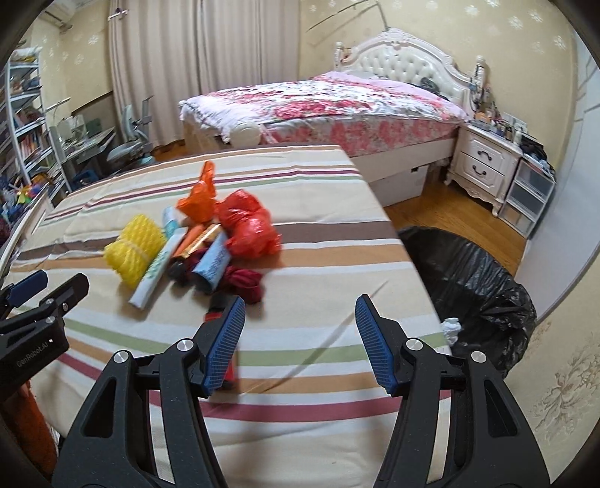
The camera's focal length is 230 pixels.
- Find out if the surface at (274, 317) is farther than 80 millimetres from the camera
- Yes.
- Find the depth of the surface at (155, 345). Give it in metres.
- Roughly 0.147 metres.
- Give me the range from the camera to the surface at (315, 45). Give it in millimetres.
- Roughly 2457 millimetres.
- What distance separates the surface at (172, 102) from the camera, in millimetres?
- Roughly 2101 millimetres.
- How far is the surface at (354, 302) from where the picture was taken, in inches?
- Roughly 6.9 inches.
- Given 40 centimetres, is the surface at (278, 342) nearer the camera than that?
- Yes.
